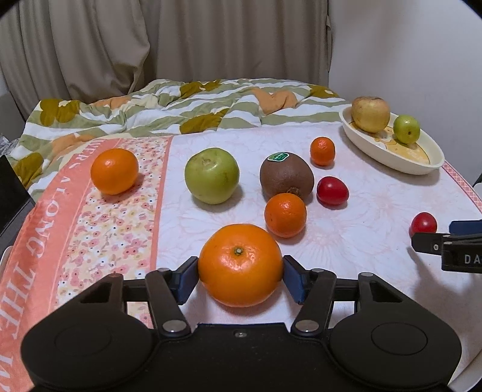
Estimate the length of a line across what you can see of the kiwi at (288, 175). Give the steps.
Physical size ≈ 5.3 cm
Endpoints: (259, 174), (313, 176)
Size in pixels = √((313 − 259)² + (176 − 174)²) = 54 px
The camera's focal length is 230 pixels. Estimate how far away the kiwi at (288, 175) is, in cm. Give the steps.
Depth = focal length × physical size / size in pixels = 230 × 5.3 / 54 = 22.6 cm
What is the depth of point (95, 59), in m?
0.863
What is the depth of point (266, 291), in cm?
13.1
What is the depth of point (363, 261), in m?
0.177
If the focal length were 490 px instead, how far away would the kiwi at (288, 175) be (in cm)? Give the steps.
Depth = focal length × physical size / size in pixels = 490 × 5.3 / 54 = 48.1 cm
